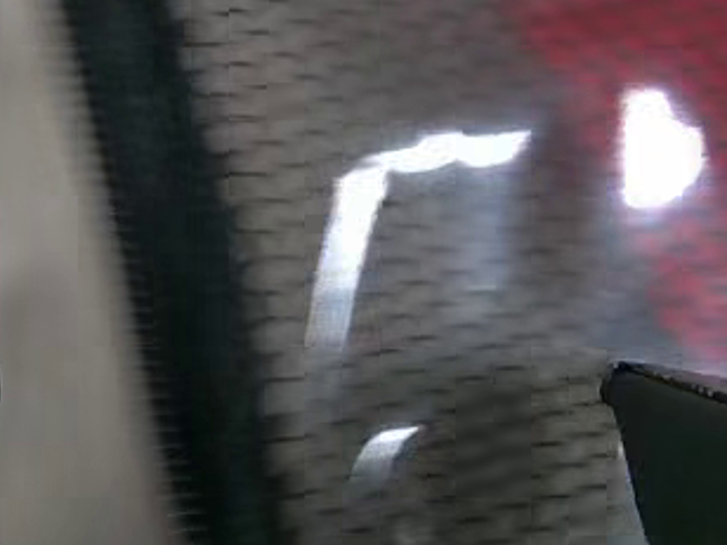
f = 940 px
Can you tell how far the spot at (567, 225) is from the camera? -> Around 0.120 m.
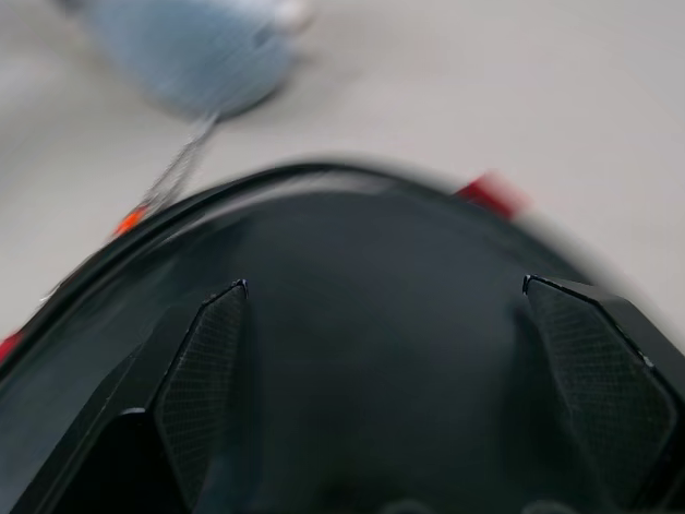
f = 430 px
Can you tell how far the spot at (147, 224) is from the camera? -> Around 0.134 m.
